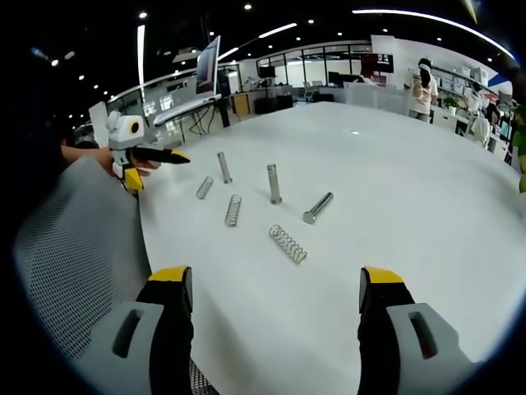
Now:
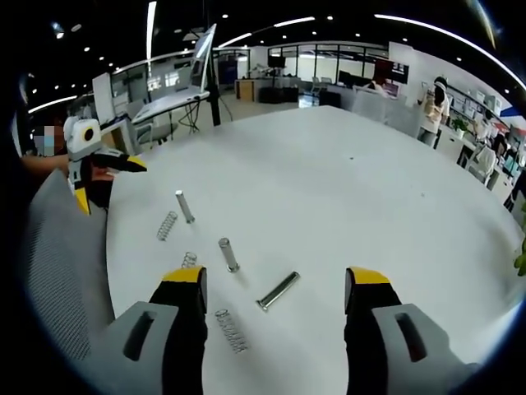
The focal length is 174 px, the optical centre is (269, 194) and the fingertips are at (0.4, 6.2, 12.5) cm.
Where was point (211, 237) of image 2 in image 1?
[249, 188]
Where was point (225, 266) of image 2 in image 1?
[268, 202]
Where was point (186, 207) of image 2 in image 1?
[226, 167]
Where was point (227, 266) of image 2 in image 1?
[269, 201]
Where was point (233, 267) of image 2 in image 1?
[276, 200]
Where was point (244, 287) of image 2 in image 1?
[289, 211]
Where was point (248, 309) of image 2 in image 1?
[296, 226]
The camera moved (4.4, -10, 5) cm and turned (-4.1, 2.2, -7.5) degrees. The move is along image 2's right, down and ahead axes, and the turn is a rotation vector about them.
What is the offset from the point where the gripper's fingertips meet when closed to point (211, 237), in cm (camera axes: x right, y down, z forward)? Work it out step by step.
In image 1: (249, 188)
Lens distortion: small
With the camera's turn undone = (249, 188) rotated by (4.1, -2.2, 7.5) degrees = (244, 172)
Disparity in y = 172 − 237 = -65 px
Pixels from centre = 172 − 194 = -22 px
Depth = (focal length × move down − pixels from centre × move ahead) / disparity = (174 × (-10) − (-22) × 5) / (-65) = (-1740 − (-110)) / (-65) = -1630 / (-65) = 25.1 cm
Right of the camera ≈ -8.9 cm
Down from the camera ≈ 6.5 cm
Offset = (right, down, depth) − fingertips = (-8.9, 6.5, 25.1) − (0.4, 6.2, 12.5) = (-9.3, 0.3, 12.6) cm
Would closing now pinch that exact spot? no
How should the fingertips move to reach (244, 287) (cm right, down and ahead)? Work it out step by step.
In image 1: (289, 211)
Lens distortion: too large to triangulate
Depth ≈ 18.5 cm
Right of the camera ≈ -3.0 cm
Down from the camera ≈ 11.1 cm
Offset = (right, down, depth) − fingertips = (-3.0, 11.1, 18.5) − (0.4, 6.2, 12.5) = (-3.4, 4.9, 6.0) cm
Would closing now pinch that exact spot? no
